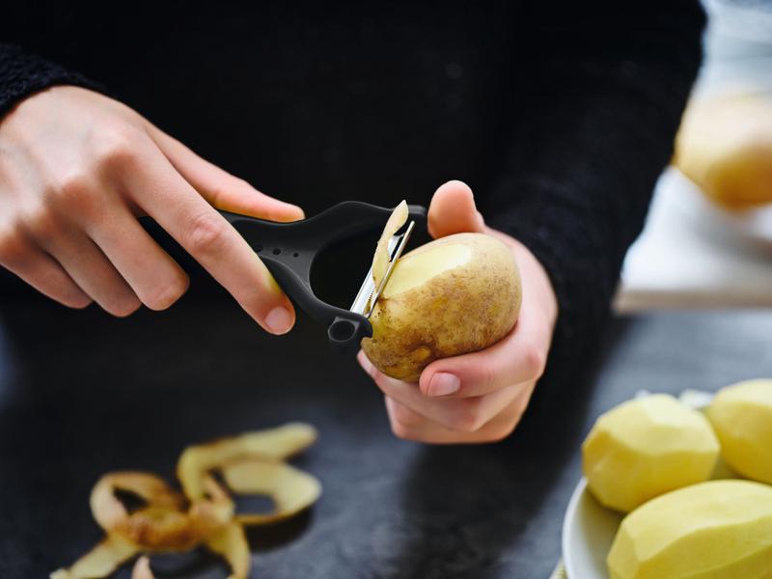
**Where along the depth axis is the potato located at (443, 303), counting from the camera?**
0.513 m

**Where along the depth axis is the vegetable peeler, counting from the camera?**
0.516 m

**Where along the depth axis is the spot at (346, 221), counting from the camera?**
0.522 m

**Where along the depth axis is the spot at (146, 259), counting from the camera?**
0.510 m

